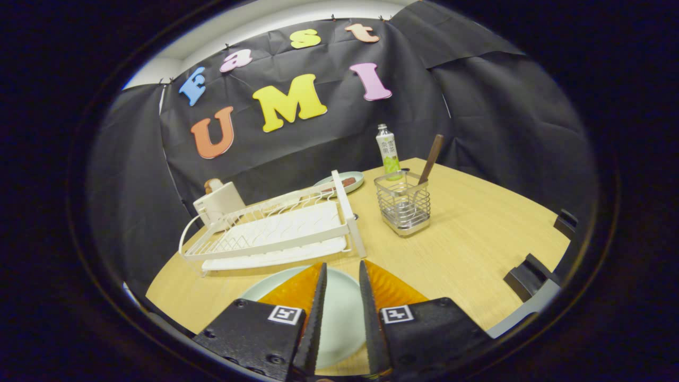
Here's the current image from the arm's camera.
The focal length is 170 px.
Prompt: Which is farther from the spot the photo was taken from, the small bottle at pixel x=388, y=151 or the surface at x=229, y=107? Tell me briefly.
Response: the surface at x=229, y=107

Prompt: Please tell me the depth of the wooden table at pixel x=477, y=249 as seen from the camera. No need to be exact. Tell me briefly.
Response: Looks like 20 cm.

Prompt: Which one is more distant from the lens: the surface at x=339, y=120 or the white dish rack at pixel x=275, y=233? Tell me briefly.
Response: That would be the surface at x=339, y=120.

